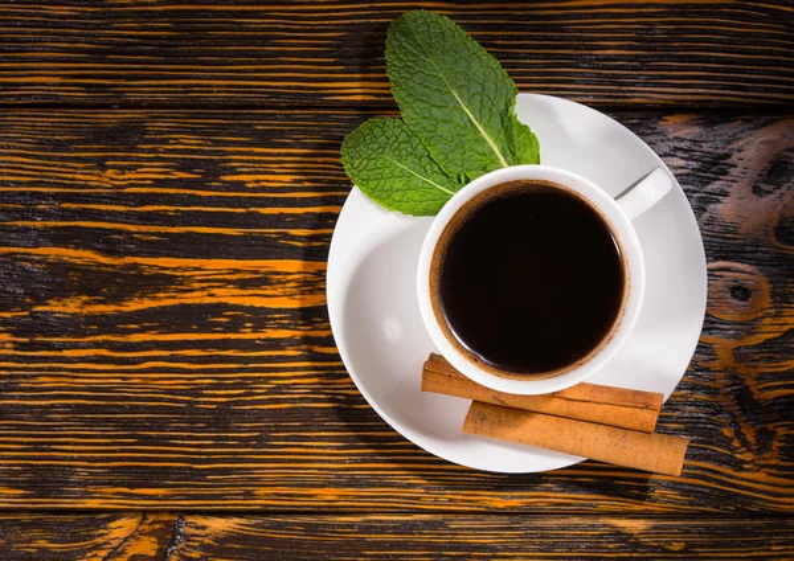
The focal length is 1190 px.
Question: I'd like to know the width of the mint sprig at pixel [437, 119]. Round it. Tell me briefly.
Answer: Approximately 7 cm.

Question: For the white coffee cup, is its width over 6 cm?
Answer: Yes

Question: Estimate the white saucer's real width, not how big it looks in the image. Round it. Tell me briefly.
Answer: Just about 14 cm.

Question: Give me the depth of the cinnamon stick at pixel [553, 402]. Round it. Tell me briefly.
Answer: The depth is 45 cm.

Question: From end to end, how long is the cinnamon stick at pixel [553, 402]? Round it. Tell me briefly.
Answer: I'd say 9 cm.

